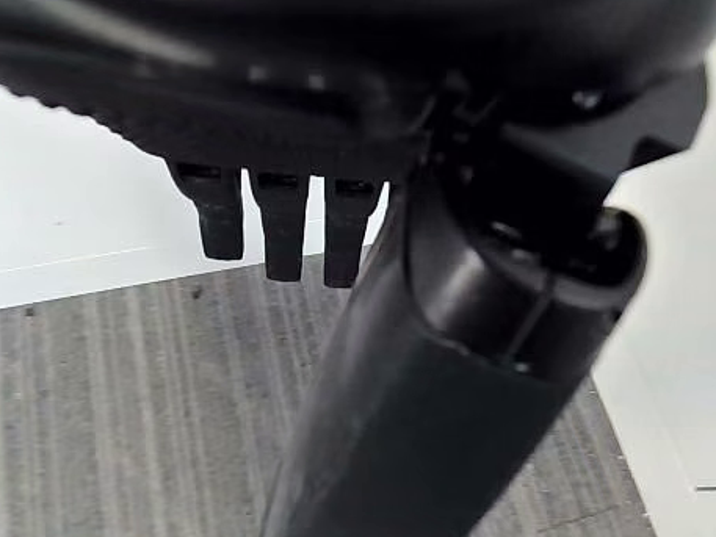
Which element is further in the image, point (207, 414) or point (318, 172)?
point (207, 414)

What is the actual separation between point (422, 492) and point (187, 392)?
2.088 feet

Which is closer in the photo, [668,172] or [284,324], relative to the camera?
[668,172]

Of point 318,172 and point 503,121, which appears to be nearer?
point 503,121

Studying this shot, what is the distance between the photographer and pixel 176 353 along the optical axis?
0.66 meters

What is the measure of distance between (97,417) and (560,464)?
618 mm

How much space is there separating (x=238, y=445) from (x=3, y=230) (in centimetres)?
36.7

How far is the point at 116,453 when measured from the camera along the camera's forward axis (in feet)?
2.00

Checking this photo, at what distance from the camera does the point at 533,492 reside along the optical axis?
23.99 inches

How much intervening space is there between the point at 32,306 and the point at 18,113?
1.211ft

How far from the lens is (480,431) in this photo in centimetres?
6.1

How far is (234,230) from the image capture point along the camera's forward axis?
5.19 inches

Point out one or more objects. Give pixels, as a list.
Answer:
- grey floor (35, 465)

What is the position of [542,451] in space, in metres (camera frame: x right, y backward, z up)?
(0.252, -0.632, -0.250)

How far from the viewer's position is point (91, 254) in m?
0.60

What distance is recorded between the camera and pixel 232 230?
13.1 cm

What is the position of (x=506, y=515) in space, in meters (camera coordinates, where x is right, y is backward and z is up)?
(0.193, -0.597, -0.320)

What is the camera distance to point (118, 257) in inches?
24.45
